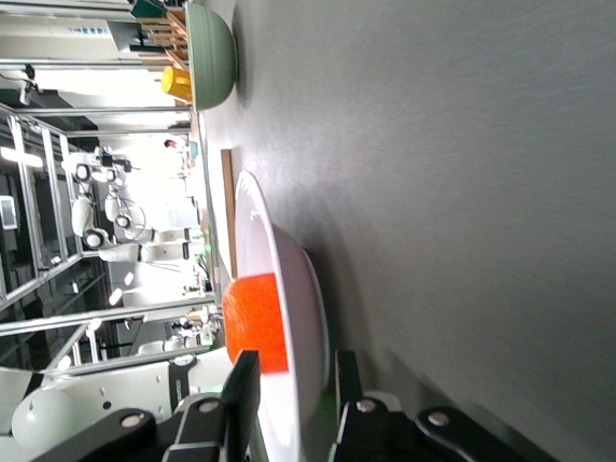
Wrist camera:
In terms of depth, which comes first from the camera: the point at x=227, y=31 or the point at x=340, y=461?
Should be the point at x=340, y=461.
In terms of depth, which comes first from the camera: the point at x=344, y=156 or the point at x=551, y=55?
Should be the point at x=551, y=55.
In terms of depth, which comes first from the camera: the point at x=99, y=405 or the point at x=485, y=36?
Should be the point at x=485, y=36.
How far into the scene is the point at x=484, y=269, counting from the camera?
The depth is 11.3cm.
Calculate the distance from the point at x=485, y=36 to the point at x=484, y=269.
approx 6.0cm
